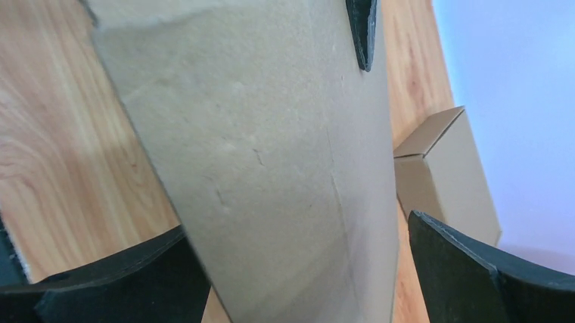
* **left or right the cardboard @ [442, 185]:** right
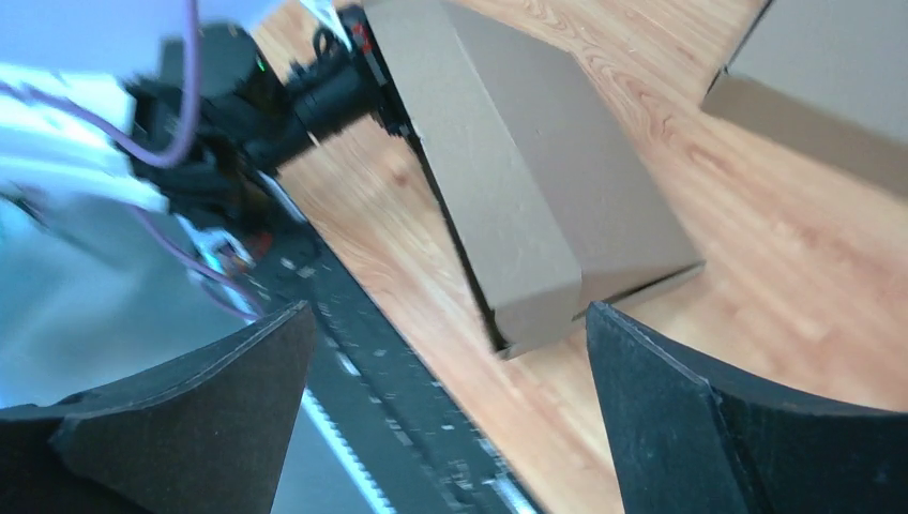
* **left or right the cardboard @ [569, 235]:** right
